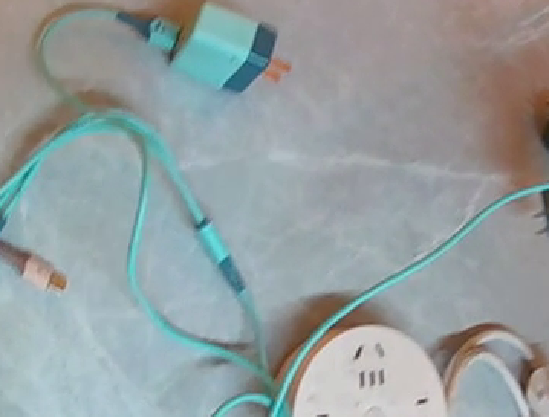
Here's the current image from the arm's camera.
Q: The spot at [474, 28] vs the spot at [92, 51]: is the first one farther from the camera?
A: yep
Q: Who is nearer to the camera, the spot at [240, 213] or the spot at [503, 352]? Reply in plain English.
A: Looks like the spot at [240, 213].
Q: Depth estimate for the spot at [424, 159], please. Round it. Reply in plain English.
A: 16 in from the camera.
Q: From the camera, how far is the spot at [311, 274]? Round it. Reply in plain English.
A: Its depth is about 14 in.
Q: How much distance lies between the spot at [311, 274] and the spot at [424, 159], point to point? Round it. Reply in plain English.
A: They're about 5 in apart.
